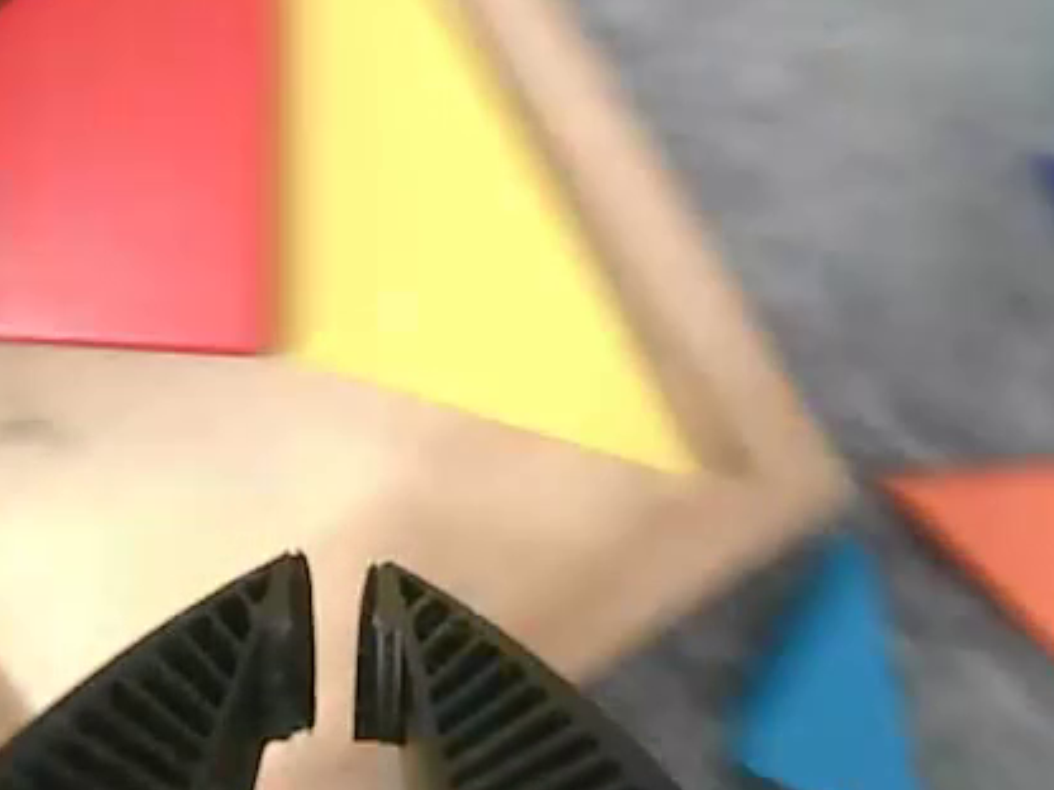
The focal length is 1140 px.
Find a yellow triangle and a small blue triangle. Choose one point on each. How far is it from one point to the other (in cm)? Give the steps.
Yellow triangle: pixel (429, 236), depth ≈ 14.5 cm
Small blue triangle: pixel (834, 692), depth ≈ 16.0 cm
Difference in the image plane ≈ 8.4 cm
Depth difference = 16.0 - 14.5 = 1.5 cm
Distance = √(difference in the image plane² + depth difference²) = √(8.4² + 1.5²) = 8.5 cm
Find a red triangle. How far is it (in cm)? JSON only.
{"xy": [77, 160], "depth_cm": 13.8}
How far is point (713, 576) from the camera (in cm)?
15.5
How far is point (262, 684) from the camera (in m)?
0.115
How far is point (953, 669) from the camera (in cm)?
17.0
